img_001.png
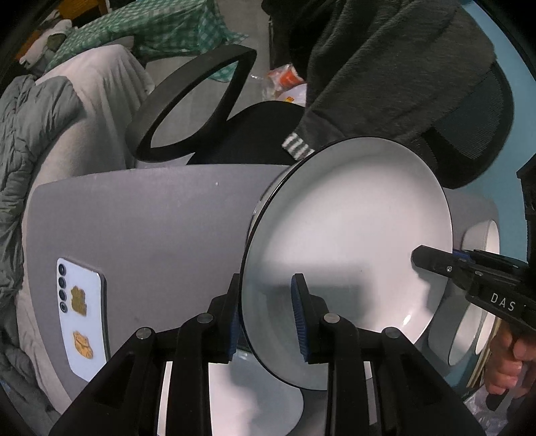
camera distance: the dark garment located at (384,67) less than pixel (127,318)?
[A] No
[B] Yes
A
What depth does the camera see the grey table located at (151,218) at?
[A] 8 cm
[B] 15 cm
B
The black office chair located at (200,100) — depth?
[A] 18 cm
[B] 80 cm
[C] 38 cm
B
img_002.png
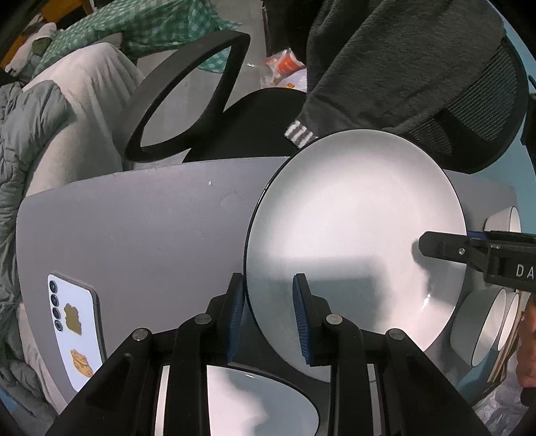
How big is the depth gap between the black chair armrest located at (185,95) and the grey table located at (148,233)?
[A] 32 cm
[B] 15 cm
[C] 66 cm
C
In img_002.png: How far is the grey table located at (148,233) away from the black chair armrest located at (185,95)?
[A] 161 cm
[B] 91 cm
B
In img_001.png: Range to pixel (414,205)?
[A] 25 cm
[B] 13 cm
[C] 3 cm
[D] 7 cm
B
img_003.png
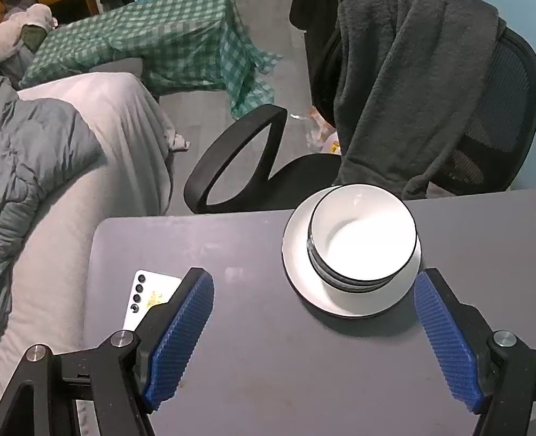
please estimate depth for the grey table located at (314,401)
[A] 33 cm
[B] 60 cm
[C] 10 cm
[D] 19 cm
A
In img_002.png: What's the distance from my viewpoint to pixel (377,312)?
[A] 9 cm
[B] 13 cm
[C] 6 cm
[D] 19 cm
B
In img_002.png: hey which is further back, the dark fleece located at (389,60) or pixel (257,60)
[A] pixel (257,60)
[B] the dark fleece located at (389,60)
A
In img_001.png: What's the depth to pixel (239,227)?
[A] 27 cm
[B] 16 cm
B
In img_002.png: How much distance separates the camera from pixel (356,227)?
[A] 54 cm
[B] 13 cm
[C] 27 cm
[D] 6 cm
B
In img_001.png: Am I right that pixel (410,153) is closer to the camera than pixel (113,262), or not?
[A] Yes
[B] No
A
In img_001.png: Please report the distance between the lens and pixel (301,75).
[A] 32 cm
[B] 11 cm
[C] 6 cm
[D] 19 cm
A
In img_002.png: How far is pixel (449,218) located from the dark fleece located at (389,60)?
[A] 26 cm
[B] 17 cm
A
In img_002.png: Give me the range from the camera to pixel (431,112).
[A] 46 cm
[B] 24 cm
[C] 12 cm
B
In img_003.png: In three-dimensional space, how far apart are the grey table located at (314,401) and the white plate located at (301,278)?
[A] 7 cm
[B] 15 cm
B
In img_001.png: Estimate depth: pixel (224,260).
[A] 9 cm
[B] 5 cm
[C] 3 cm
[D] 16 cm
D
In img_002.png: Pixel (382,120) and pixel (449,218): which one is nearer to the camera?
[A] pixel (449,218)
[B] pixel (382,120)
A
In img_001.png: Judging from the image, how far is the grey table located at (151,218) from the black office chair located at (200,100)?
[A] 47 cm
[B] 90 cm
B
